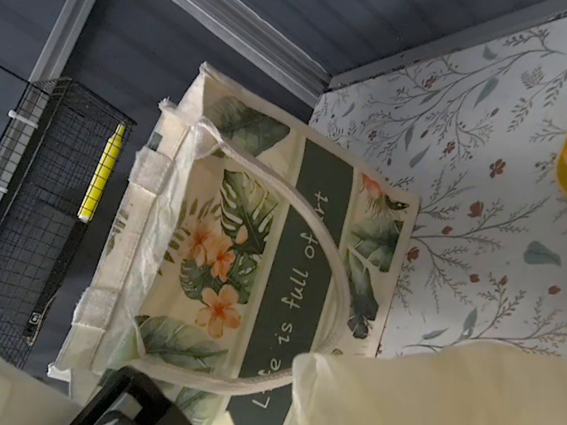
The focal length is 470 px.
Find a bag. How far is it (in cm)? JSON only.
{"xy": [247, 269], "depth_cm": 40.8}
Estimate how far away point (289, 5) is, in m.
0.69
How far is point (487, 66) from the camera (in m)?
0.49
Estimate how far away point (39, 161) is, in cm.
63.8
